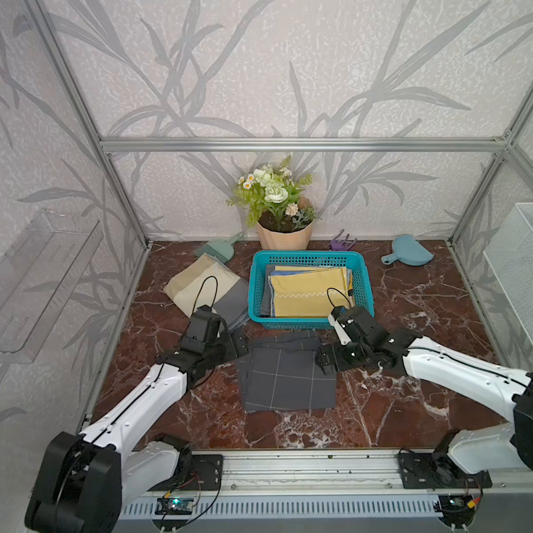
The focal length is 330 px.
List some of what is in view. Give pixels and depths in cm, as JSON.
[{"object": "blue dustpan", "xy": [406, 249], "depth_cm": 120.2}, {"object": "artificial flowering plant", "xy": [270, 195], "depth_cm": 91.3}]
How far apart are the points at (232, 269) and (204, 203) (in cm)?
25.6
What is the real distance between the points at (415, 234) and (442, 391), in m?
0.62
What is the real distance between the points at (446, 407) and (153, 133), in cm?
110.7
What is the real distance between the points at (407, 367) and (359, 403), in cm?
32.8
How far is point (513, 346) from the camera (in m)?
0.97
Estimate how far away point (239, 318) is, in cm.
100.0
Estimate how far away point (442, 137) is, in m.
0.97
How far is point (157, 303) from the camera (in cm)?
105.5
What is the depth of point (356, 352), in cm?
71.1
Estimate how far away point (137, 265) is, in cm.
122.1
